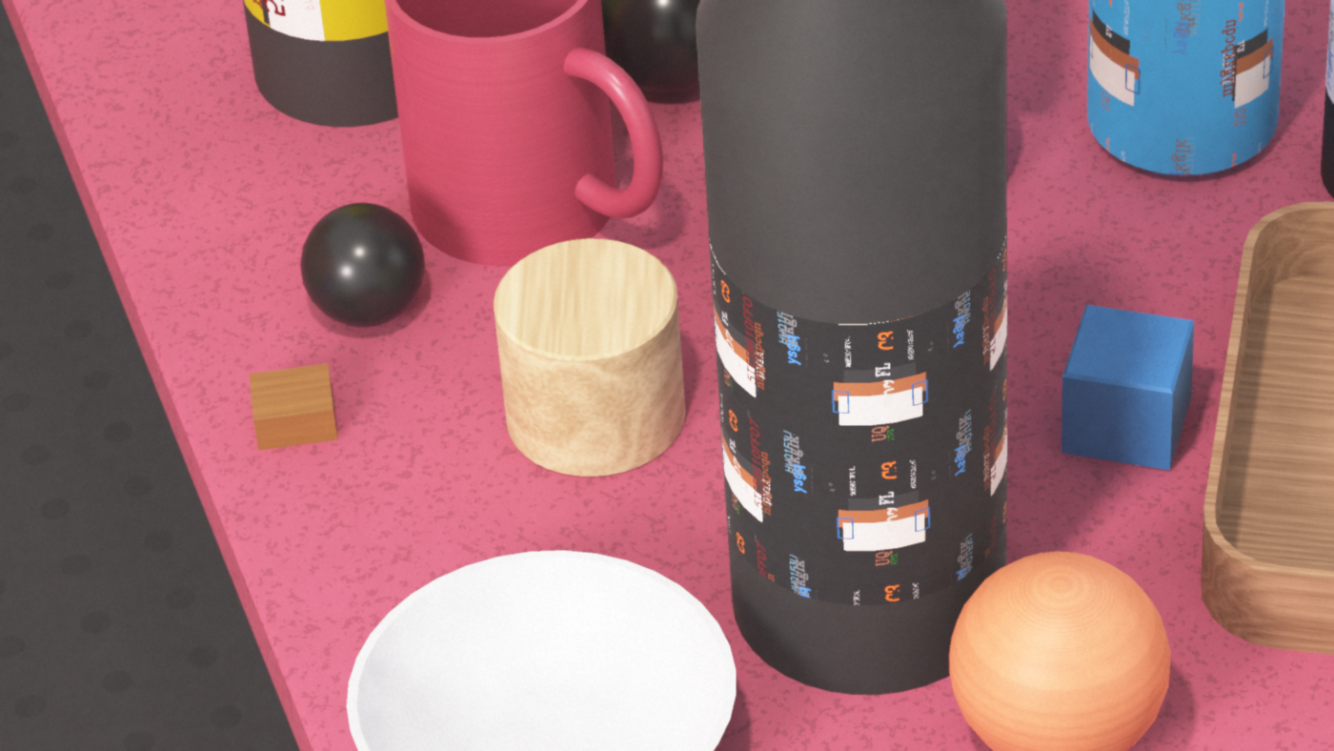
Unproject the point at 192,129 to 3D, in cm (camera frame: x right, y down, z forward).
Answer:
(-17.4, -9.0, 154.6)

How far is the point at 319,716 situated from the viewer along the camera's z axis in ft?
4.34

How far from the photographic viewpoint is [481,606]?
1327 millimetres

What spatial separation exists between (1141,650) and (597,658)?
178mm

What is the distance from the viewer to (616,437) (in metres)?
1.39

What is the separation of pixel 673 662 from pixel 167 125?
0.35 meters

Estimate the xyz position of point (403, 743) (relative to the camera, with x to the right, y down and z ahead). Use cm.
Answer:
(-8.1, 11.3, 129.6)

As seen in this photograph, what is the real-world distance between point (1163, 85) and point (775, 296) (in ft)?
0.96

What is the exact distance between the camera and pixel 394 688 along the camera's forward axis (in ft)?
4.29

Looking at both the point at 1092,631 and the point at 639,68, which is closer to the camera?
the point at 1092,631

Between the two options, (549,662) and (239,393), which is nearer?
(549,662)

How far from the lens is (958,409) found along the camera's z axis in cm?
124.9

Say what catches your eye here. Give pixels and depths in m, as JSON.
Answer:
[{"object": "mug", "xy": [514, 125], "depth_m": 1.437}]

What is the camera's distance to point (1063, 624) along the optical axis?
1247 millimetres

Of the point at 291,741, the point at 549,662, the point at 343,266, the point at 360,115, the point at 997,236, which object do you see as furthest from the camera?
the point at 291,741

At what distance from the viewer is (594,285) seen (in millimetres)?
1387

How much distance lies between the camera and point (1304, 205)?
1429 mm

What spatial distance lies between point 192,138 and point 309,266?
0.412 ft
